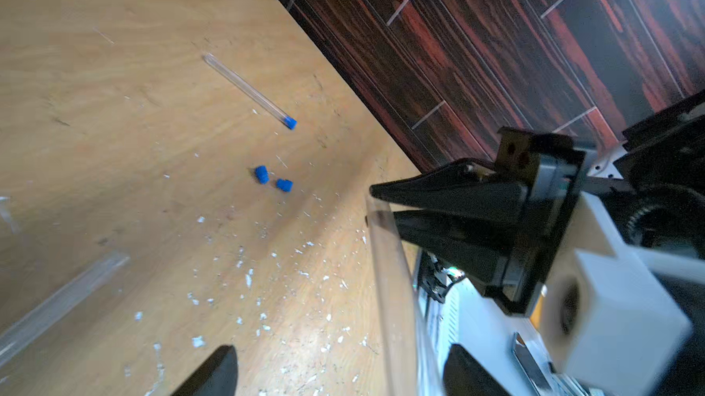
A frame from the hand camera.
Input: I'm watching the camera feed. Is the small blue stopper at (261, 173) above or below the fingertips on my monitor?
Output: Above
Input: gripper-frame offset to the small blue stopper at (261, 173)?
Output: Left 0.102 meters, down 0.037 meters and forward 0.285 meters
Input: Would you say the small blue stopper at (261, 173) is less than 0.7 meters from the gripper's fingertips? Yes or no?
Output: Yes
